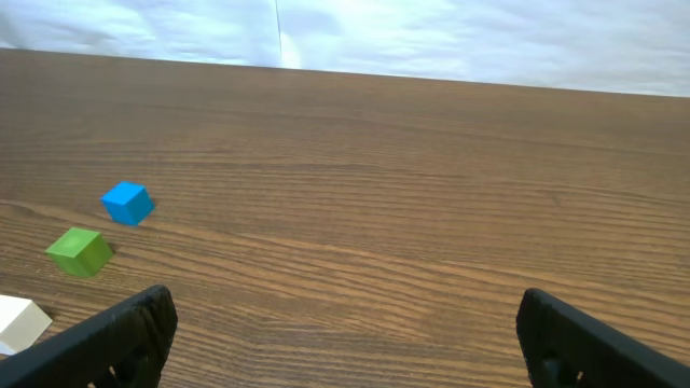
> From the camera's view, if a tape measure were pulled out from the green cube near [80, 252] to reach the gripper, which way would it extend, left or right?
right
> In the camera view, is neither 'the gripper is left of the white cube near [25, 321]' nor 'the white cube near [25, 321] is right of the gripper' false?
no
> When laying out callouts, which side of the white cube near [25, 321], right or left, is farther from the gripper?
left
